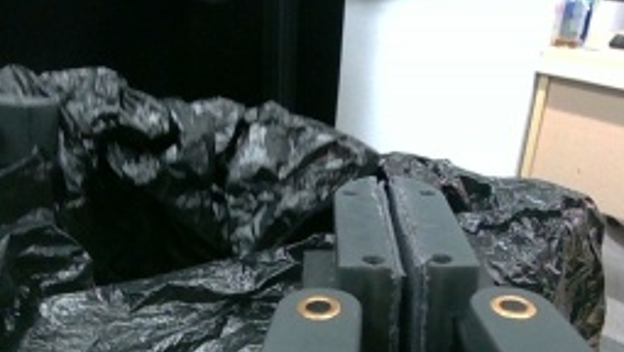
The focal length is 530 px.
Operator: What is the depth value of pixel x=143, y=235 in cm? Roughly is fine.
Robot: The depth at pixel x=143, y=235 is 22 centimetres.
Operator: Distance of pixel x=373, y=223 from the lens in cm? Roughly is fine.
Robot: Looking through the camera, pixel x=373, y=223 is about 10 centimetres away.
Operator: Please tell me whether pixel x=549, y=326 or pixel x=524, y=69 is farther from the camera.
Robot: In terms of distance to the camera, between pixel x=549, y=326 and pixel x=524, y=69 the larger belongs to pixel x=524, y=69.
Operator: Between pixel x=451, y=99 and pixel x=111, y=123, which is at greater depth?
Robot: Of pixel x=451, y=99 and pixel x=111, y=123, the one farther from the camera is pixel x=451, y=99.
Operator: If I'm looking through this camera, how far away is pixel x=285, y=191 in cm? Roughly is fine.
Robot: Pixel x=285, y=191 lies at roughly 21 centimetres from the camera.
